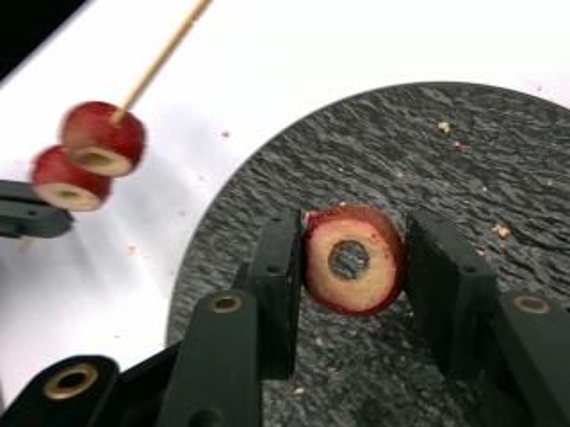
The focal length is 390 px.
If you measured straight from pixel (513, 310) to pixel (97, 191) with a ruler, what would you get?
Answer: Approximately 163 millimetres.
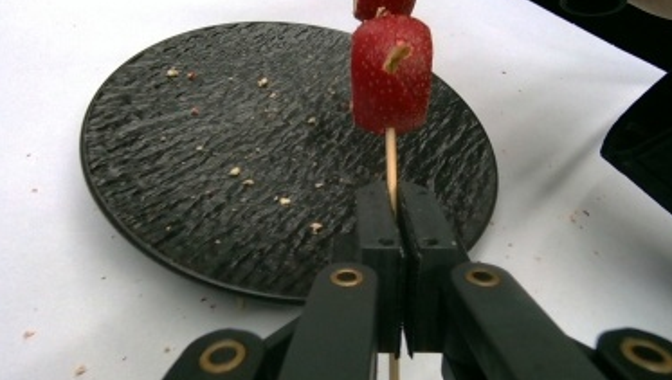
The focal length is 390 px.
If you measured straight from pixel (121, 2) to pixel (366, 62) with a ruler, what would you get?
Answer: Approximately 286 millimetres.
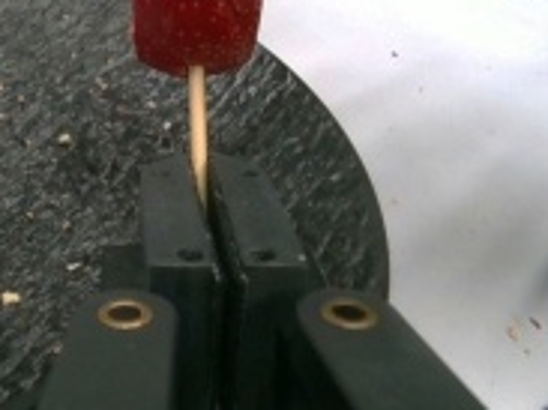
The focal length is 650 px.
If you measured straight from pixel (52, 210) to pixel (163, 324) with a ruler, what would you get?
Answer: Approximately 127 millimetres.
